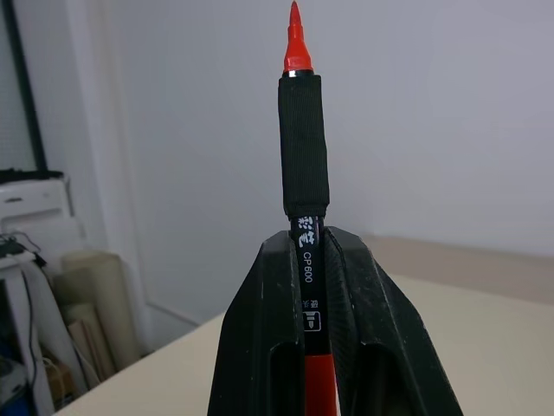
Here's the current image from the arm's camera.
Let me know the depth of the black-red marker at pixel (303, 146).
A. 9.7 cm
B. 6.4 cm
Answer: A.
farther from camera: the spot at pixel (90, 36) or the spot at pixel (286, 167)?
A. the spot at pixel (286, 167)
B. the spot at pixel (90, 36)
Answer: B.
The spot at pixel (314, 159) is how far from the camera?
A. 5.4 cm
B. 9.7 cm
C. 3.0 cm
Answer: B.
